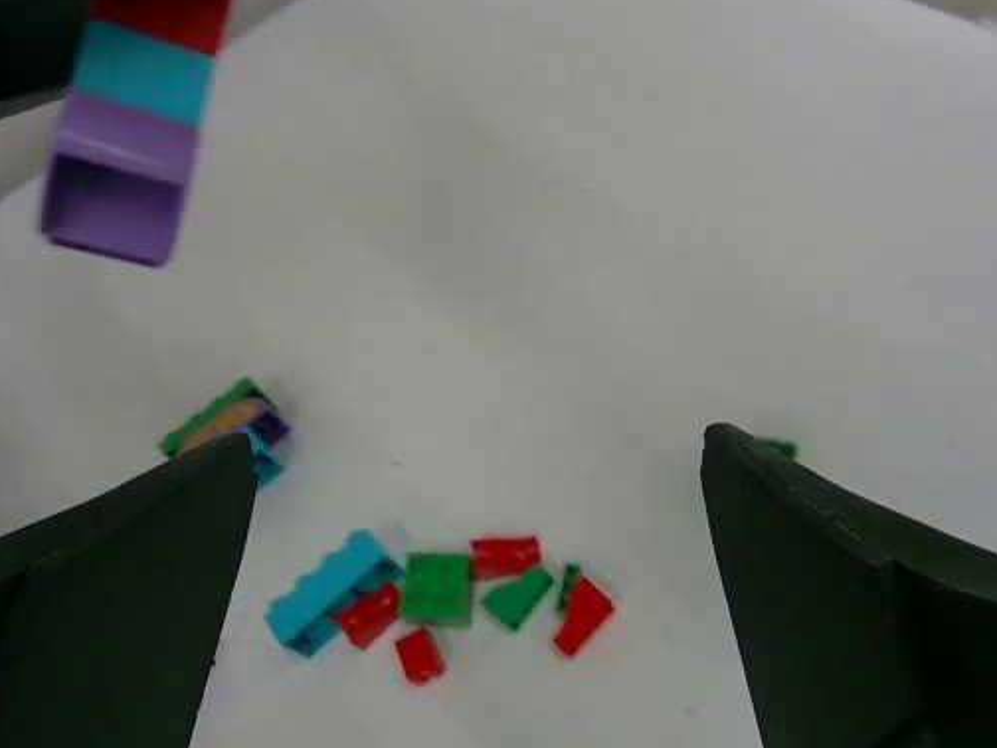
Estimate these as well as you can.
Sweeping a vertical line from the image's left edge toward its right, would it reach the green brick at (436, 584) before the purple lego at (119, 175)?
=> No.
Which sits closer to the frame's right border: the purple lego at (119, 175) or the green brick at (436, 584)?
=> The green brick.
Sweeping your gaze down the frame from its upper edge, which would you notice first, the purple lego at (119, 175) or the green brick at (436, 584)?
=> The purple lego.
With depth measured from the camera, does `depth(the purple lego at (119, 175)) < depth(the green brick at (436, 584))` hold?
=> Yes.
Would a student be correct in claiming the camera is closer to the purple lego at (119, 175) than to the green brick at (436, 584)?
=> Yes.
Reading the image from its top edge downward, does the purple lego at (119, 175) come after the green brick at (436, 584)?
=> No.
